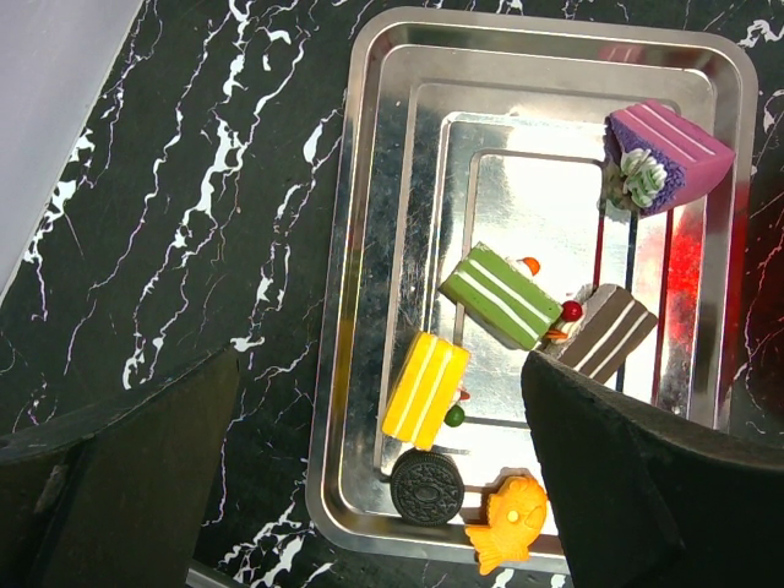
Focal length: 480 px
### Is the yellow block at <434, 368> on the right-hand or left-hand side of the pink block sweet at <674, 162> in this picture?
left

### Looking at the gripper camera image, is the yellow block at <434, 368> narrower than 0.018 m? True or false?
False

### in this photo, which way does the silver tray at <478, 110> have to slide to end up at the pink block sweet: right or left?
right

